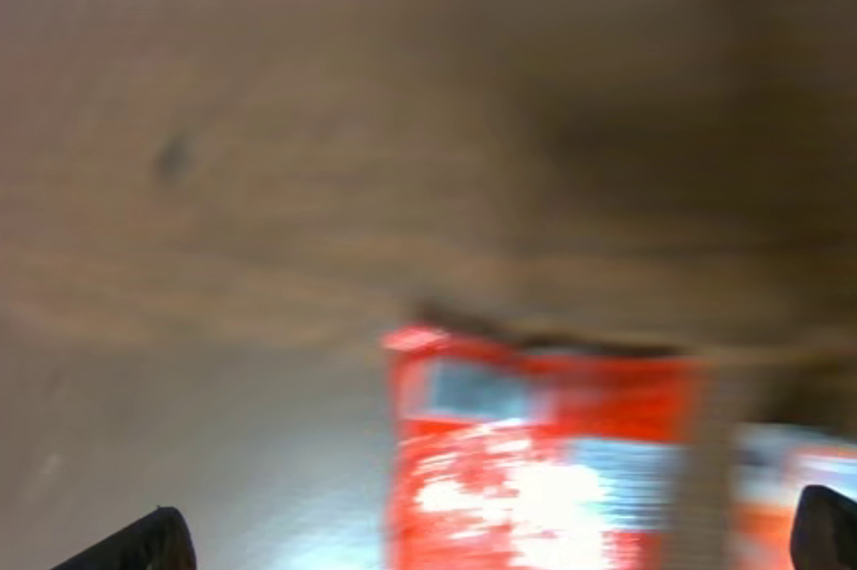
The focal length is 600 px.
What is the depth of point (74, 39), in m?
0.25
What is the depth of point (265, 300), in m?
0.24
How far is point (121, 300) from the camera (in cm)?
24.5
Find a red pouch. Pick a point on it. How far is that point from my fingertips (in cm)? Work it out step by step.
Where the fingertips would meet: at (476, 551), depth ≈ 9.5 cm
Red pouch: at (543, 456), depth ≈ 20.8 cm
Ahead = object depth − fingertip depth = 20.8 − 9.5 = 11.3 cm
Right of the fingertips ≈ 2.3 cm
Down from the fingertips ≈ 0.9 cm
Total distance = √(ahead² + right² + down²) = √(11.3² + 2.3² + 0.9²) = 11.6 cm
